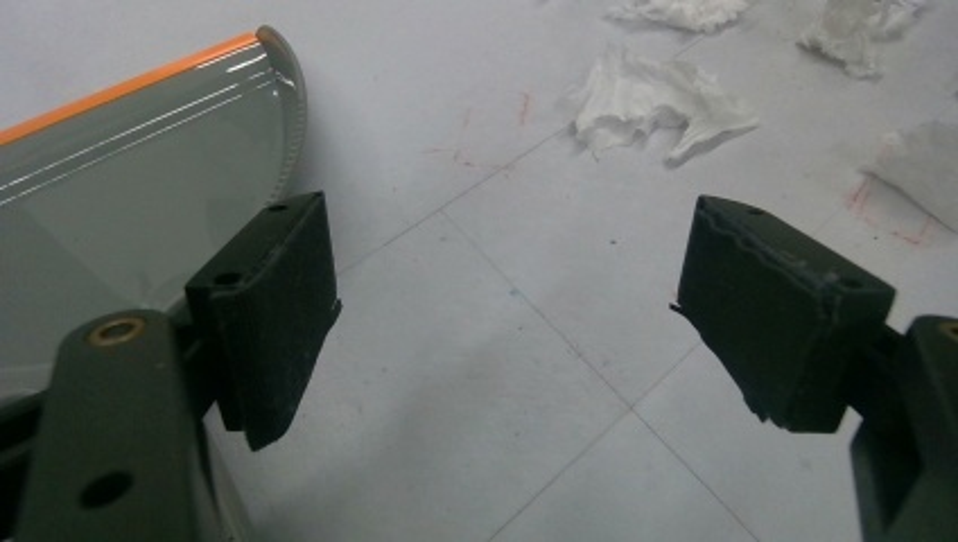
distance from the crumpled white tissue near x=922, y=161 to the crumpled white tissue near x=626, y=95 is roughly 0.10 m
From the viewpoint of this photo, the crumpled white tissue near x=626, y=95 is 0.20 m away.
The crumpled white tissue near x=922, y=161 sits 0.16 m from the camera.
